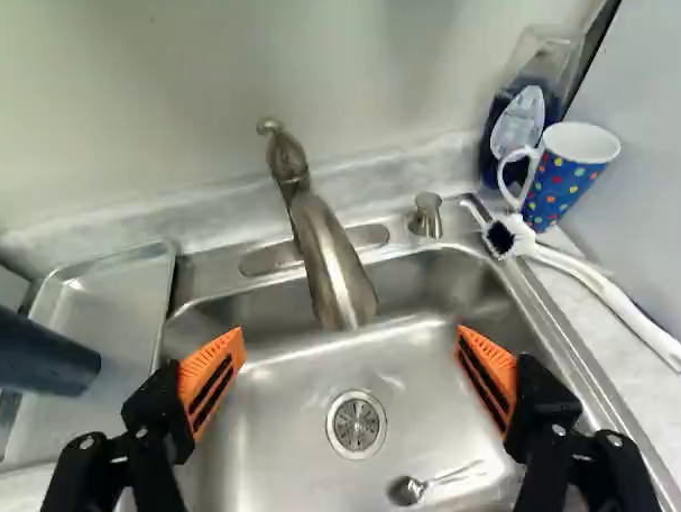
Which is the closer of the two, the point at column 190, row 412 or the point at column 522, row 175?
The point at column 190, row 412.
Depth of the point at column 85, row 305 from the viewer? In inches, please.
17.6in.
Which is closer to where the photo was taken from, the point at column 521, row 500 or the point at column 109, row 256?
The point at column 521, row 500.
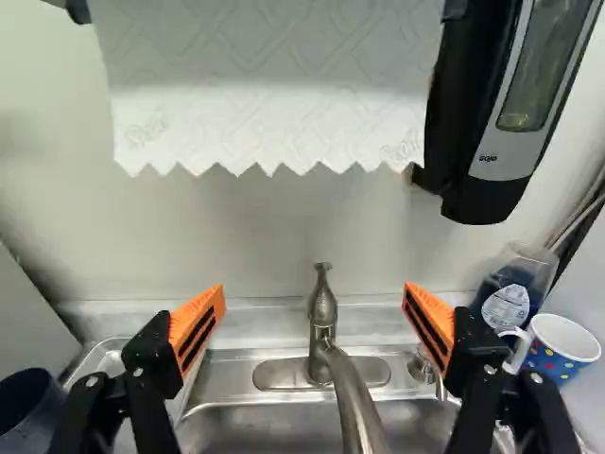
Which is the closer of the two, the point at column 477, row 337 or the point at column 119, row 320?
The point at column 477, row 337.
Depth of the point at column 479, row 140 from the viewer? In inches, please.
9.6in.
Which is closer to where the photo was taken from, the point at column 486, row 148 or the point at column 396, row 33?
The point at column 396, row 33.
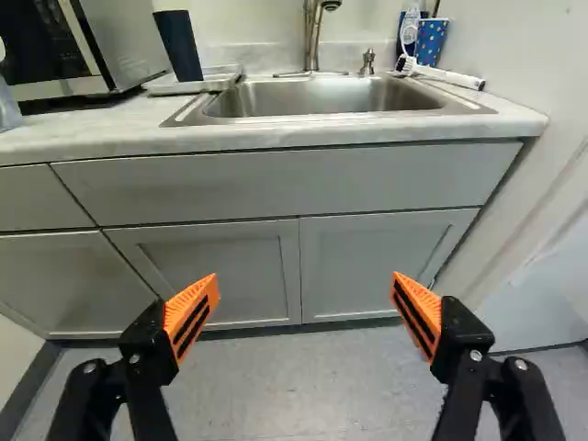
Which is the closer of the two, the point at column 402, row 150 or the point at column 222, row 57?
The point at column 402, row 150.
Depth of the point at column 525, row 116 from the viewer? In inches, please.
16.2in.
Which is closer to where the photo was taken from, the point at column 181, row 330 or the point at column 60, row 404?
The point at column 60, row 404.
